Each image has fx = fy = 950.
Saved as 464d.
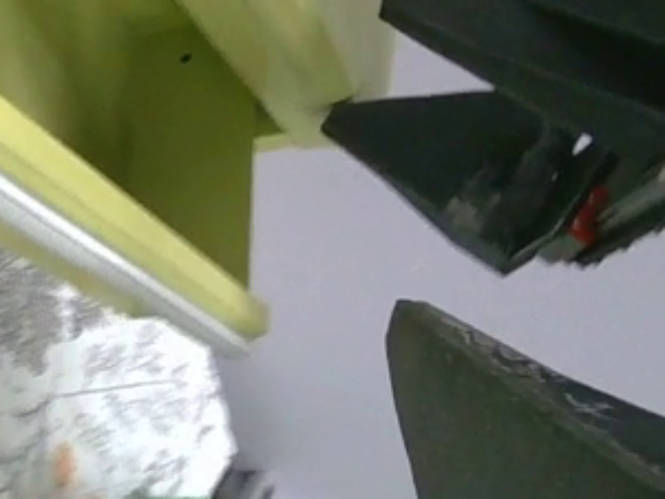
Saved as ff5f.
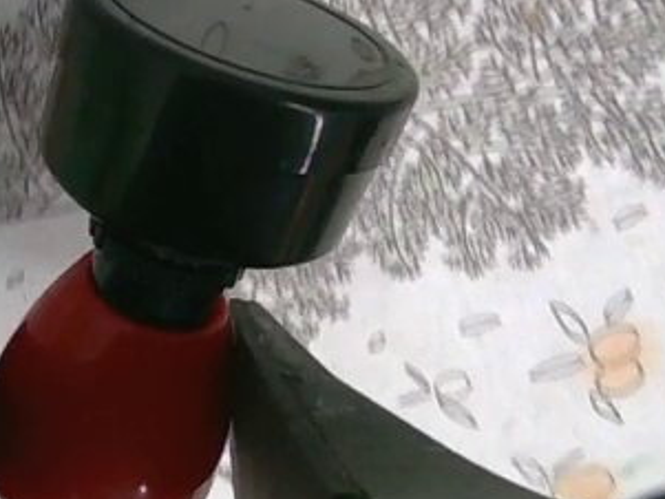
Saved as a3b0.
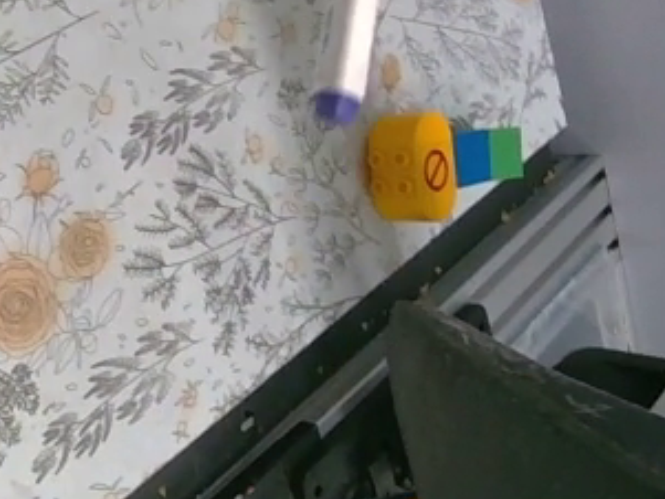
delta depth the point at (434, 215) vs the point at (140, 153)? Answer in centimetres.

13.8 centimetres.

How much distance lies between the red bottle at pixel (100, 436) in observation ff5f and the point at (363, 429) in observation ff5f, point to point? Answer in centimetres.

3.6 centimetres.

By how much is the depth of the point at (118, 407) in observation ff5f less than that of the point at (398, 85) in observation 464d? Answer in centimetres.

47.9 centimetres.

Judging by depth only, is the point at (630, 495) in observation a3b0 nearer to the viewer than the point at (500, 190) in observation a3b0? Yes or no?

Yes.

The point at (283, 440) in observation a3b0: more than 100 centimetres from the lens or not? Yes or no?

No.

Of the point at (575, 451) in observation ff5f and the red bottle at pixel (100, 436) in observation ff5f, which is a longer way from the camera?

The point at (575, 451) in observation ff5f.

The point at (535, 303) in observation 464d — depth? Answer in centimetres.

63.2 centimetres.

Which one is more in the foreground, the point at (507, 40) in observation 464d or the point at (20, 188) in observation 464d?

The point at (20, 188) in observation 464d.

